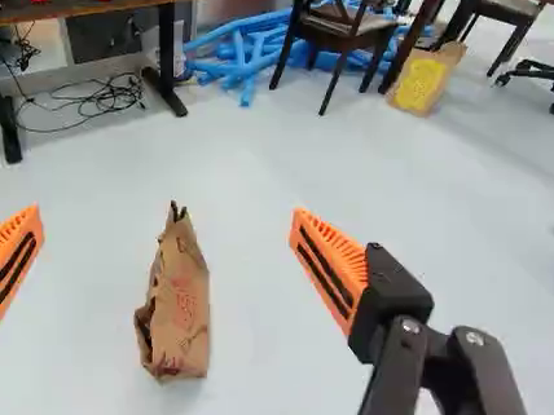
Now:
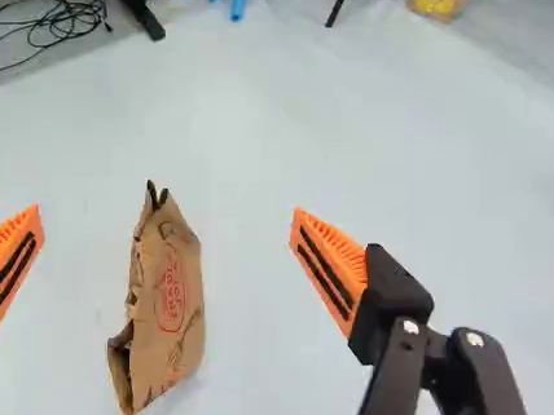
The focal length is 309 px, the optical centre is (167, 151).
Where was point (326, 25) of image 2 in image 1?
[319, 113]
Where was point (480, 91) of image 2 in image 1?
[456, 170]
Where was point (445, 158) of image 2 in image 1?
[426, 222]
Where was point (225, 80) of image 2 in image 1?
[235, 150]
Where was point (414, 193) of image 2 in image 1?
[399, 248]
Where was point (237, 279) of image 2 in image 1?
[240, 308]
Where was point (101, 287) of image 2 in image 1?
[122, 305]
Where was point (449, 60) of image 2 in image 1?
[427, 145]
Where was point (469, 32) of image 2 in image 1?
[444, 125]
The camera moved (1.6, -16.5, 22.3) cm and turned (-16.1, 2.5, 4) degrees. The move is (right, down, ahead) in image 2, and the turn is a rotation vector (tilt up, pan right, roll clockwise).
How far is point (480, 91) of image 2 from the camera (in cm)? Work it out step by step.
Match in image 1: (456, 170)
Lens distortion: too large to triangulate
Depth ~ 122.5 cm
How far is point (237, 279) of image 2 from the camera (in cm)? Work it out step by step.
Match in image 1: (240, 308)
Lens distortion: small
Corrected for the turn = (240, 308) rotated by (16.1, -2.5, -4) degrees = (227, 205)
Disparity in y = 205 - 279 = -74 px
Pixels from centre = 205 - 151 = 54 px
Depth = (focal length * move down - pixels from centre * move ahead) / disparity = (309 * (-16.5) - 54 * 22.3) / (-74) = (-5098.5 - 1204.2) / (-74) = -6302.7 / (-74) = 85.2 cm
